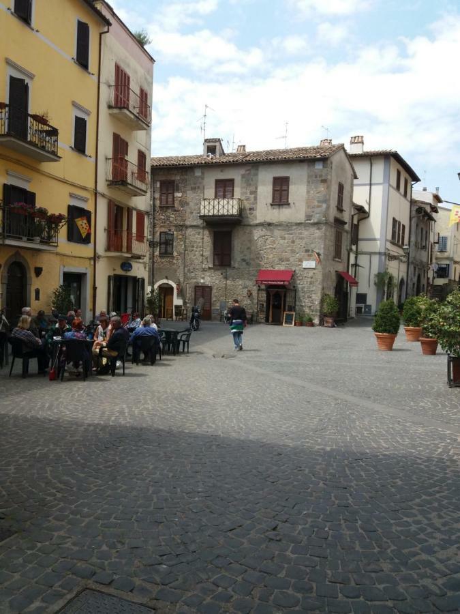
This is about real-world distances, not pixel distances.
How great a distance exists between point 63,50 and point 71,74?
80 centimetres

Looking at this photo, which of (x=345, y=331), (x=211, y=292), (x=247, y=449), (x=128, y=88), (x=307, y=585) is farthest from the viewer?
(x=211, y=292)

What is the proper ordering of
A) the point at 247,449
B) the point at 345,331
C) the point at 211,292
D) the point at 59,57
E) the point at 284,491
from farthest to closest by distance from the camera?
the point at 211,292 > the point at 345,331 > the point at 59,57 > the point at 247,449 > the point at 284,491

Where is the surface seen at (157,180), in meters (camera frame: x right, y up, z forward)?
(-4.73, 8.20, 31.28)

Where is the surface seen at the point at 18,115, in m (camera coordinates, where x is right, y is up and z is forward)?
(-6.25, 5.66, 14.28)

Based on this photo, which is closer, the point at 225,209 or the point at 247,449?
the point at 247,449

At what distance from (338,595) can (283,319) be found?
25.7 metres

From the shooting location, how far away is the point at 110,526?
3.75m

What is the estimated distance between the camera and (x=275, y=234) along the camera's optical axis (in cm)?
2900

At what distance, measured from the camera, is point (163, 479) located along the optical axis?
15.4ft

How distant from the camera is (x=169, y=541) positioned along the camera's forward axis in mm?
3549

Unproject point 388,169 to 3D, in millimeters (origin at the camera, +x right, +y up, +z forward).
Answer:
(11449, 9901, 34781)

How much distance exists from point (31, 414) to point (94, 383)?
2.70 meters

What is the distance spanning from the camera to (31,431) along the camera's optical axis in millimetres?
6180

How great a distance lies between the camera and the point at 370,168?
116 feet

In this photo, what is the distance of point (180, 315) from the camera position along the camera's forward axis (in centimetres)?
3092

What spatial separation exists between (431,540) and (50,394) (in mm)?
6744

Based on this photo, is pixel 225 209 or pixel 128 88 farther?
pixel 225 209

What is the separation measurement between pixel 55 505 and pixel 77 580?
1.16 metres

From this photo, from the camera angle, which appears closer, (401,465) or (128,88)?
(401,465)

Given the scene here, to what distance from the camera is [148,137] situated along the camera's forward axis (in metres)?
23.6

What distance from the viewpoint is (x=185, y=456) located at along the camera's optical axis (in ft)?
17.6

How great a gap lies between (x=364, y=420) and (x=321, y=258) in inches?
853
